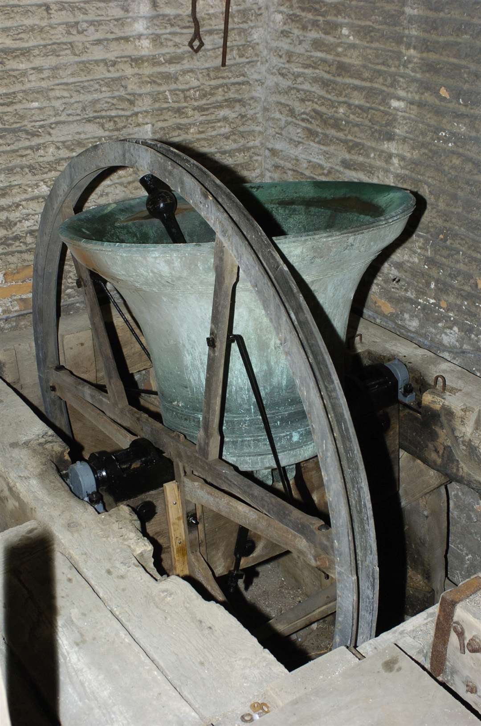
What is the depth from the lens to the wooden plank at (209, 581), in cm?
254.3
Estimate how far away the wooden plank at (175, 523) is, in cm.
253.9
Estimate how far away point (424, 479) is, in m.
3.240
